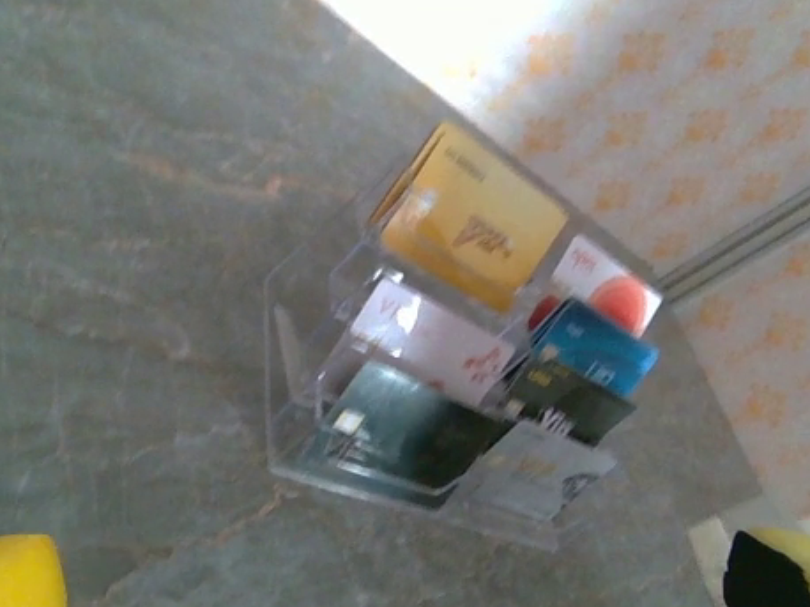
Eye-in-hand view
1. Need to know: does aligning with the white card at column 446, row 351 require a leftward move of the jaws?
no
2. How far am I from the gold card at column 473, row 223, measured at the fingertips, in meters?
0.231
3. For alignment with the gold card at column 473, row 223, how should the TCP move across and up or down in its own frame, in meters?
right: 0.036 and down: 0.028
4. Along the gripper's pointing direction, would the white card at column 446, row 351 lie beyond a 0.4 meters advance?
no
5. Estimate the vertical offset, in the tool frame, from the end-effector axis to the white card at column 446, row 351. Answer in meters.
down: 0.077
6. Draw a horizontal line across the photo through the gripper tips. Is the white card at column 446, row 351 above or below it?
above
